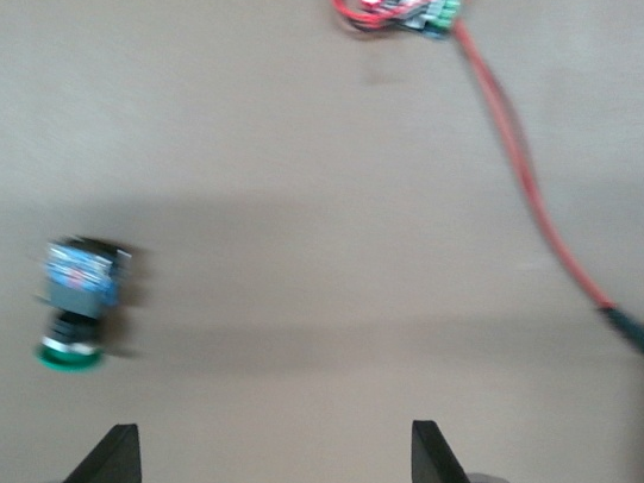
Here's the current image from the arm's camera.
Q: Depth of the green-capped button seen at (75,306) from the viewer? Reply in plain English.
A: 26.8 centimetres.
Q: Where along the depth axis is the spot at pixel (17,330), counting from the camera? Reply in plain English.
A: 30.2 centimetres from the camera.
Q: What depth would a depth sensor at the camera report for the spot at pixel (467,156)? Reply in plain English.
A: Somewhere near 27.1 centimetres.
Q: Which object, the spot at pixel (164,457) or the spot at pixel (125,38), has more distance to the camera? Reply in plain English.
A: The spot at pixel (164,457) is deeper.
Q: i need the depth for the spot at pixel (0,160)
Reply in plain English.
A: 28.1 centimetres from the camera.
